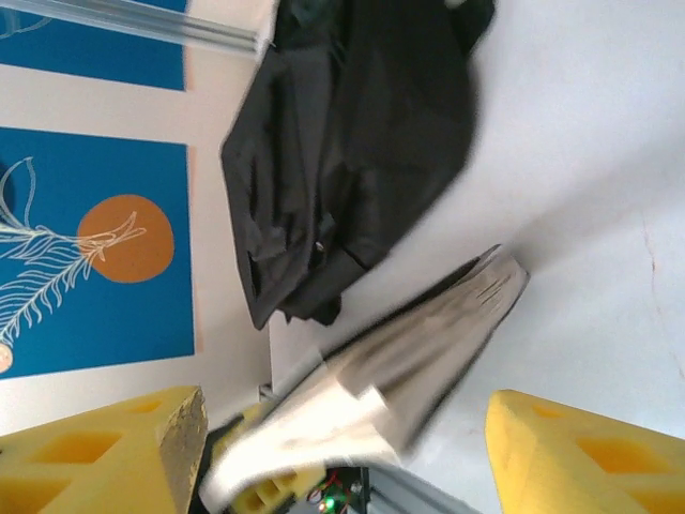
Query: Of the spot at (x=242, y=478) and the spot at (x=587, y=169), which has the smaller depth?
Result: spot at (x=242, y=478)
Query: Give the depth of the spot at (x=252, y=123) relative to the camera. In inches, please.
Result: 19.9
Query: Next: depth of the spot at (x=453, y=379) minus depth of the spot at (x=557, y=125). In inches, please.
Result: -4.0
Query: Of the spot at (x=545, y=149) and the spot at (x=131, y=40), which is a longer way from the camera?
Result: spot at (x=131, y=40)
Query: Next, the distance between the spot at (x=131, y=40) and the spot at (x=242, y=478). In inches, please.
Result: 34.0
